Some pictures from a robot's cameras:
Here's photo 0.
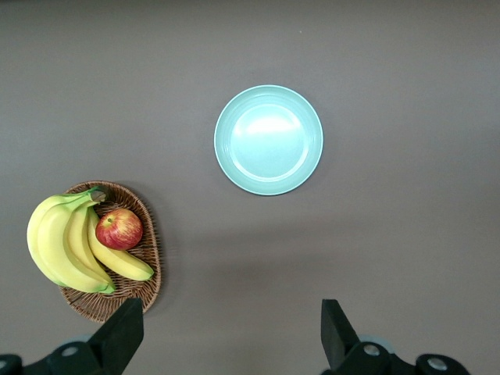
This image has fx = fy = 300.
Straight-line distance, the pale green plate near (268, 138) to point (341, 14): 26.1 cm.
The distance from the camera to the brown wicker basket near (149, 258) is 58.4 cm.
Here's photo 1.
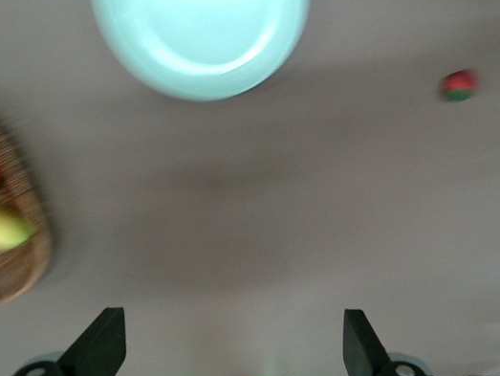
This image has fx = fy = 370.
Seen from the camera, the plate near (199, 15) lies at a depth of 37.4 cm.
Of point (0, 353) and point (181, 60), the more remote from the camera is point (0, 353).
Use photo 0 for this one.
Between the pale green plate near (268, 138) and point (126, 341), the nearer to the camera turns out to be point (126, 341).
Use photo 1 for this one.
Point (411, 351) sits 60.1 cm from the camera.
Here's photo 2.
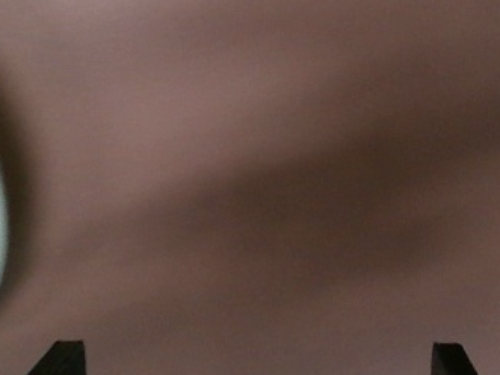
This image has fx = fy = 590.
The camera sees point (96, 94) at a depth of 23.5 cm.
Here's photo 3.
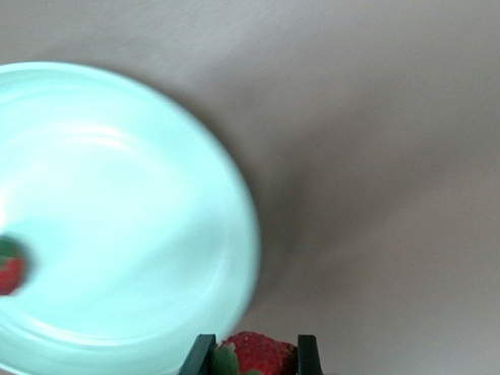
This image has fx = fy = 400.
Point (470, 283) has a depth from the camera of 25.8 cm.
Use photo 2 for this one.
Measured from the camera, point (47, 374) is 13.9 cm away.
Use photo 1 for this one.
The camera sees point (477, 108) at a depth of 44.0 cm.
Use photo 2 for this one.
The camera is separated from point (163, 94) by 23.5 cm.
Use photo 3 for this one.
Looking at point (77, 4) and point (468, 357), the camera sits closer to point (77, 4).
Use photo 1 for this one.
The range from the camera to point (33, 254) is 45.7 cm.
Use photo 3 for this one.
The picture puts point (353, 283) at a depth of 25.8 cm.
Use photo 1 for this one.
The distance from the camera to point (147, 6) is 36.5 cm.
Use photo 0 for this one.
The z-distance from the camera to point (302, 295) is 59.5 cm.
